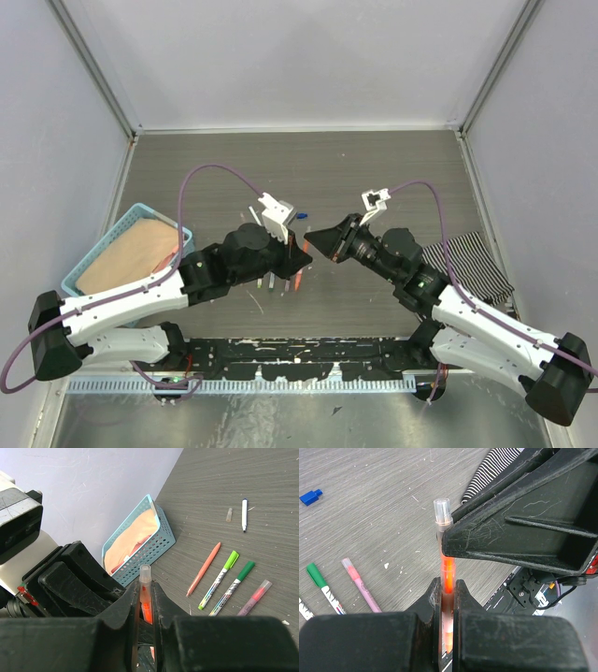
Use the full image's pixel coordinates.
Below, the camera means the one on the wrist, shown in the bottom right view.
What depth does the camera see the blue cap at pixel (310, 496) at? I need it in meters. 0.296 m.
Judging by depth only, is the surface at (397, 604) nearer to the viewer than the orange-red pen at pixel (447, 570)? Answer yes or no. No
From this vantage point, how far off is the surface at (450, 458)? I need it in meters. That's 0.441 m.
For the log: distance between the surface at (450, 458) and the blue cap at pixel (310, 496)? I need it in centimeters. About 30.8 cm, straight-line.
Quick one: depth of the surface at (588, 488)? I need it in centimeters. Roughly 9.3 cm.
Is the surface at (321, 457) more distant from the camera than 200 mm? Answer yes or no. Yes
